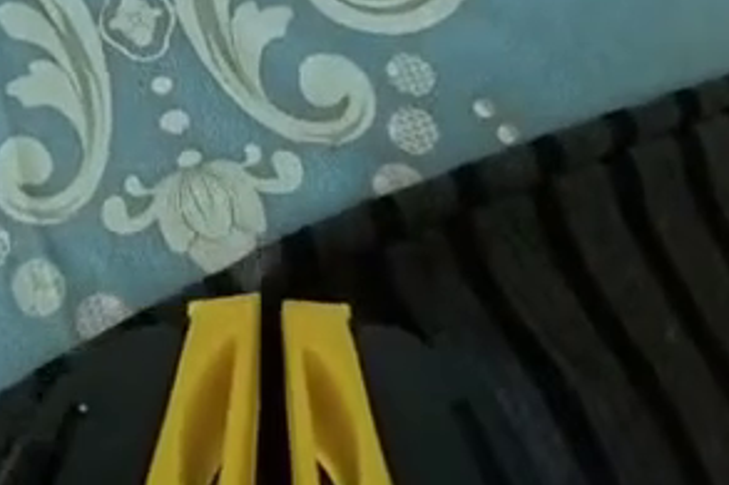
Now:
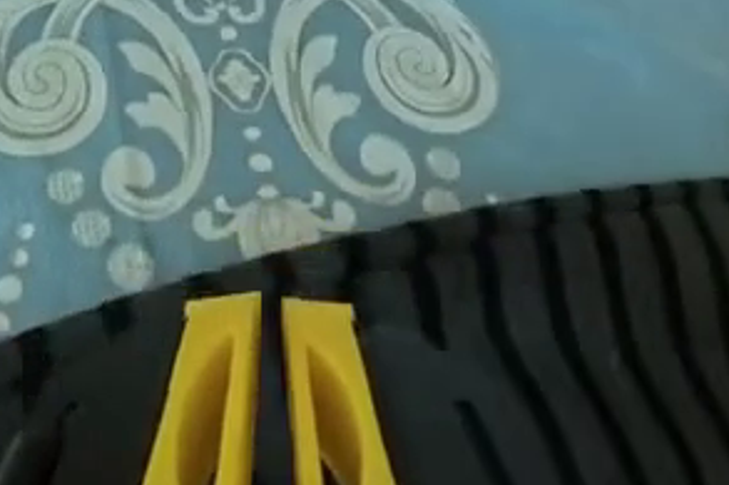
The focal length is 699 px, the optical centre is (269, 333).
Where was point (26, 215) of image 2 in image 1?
out of view
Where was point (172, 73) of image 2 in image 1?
[56, 31]
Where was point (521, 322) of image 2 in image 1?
[528, 278]
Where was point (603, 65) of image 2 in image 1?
out of view
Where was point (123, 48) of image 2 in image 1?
out of view
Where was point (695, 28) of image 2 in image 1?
out of view
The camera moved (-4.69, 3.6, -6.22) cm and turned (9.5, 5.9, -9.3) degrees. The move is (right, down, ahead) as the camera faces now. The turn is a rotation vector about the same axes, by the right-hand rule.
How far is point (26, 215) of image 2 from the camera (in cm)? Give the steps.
Match in image 1: out of view, so can't triangulate
Depth ≈ 29.8 cm
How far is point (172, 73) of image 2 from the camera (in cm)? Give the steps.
Match in image 1: (56, 31)
Lens distortion: too large to triangulate
Depth ≈ 32.7 cm
